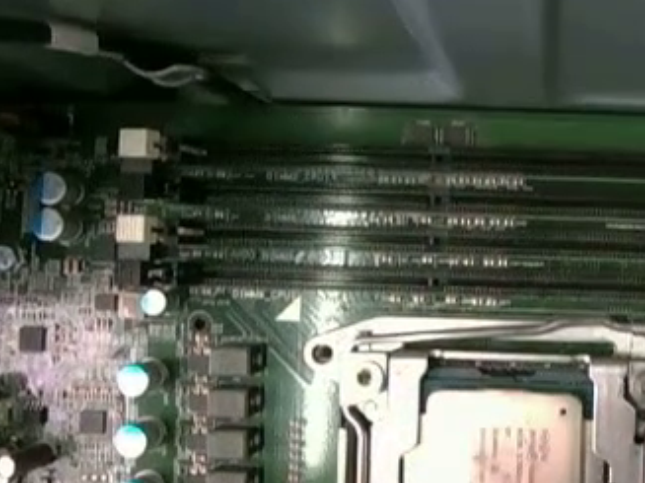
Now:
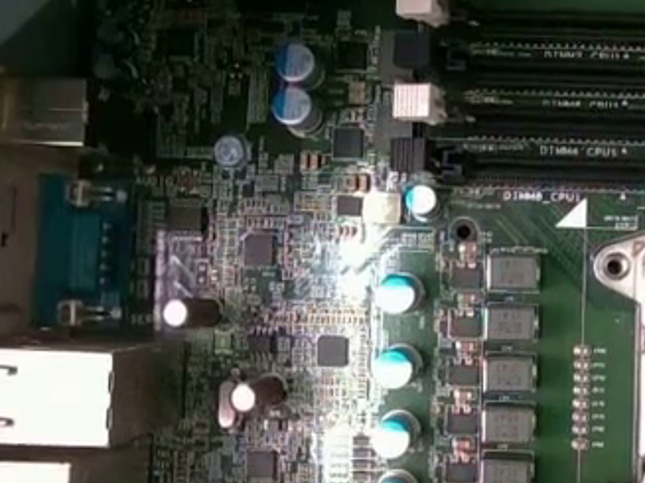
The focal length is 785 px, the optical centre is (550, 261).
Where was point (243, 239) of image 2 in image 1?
[18, 329]
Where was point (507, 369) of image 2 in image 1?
[226, 440]
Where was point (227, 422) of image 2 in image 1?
[3, 481]
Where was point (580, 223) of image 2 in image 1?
[295, 317]
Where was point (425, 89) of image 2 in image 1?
[140, 220]
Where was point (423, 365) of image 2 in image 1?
[167, 434]
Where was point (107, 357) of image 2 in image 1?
out of view
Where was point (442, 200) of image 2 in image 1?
[180, 298]
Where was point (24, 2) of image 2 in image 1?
out of view
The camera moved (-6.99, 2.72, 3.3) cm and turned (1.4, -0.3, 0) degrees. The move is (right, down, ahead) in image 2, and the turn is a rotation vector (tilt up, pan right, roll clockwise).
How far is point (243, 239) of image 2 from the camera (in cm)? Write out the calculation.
Same point in image 1: (18, 329)
Lens distortion: too large to triangulate
Depth by eye: about 16.5 cm
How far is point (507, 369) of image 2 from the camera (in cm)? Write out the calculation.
Same point in image 1: (226, 440)
Lens distortion: small
With the camera's turn undone = (226, 440) rotated by (-1.4, 0.3, 0) degrees = (229, 460)
Parallax in x = 229 - 507 = -278 px
Pixels from centre = 229 - 550 = -321 px
Depth = (focal length * move right - pixels from centre * move ahead) / parallax = (785 * (-6.99) - (-321) * 3.3) / (-278) = (-5487.15 - (-1059.3)) / (-278) = -4427.85 / (-278) = 15.9 cm
